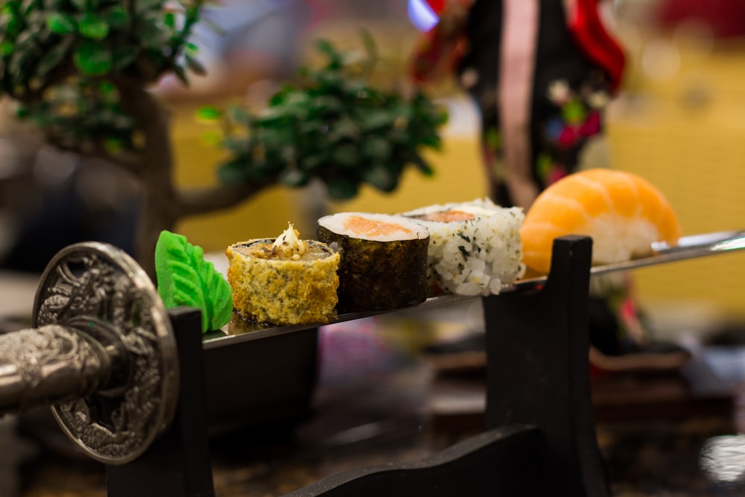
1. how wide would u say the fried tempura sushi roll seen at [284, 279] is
roughly 3.1 cm
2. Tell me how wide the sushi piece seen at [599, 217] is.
roughly 3.2 cm
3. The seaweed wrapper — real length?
roughly 3.5 cm
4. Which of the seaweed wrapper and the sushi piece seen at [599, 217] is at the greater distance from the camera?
the sushi piece
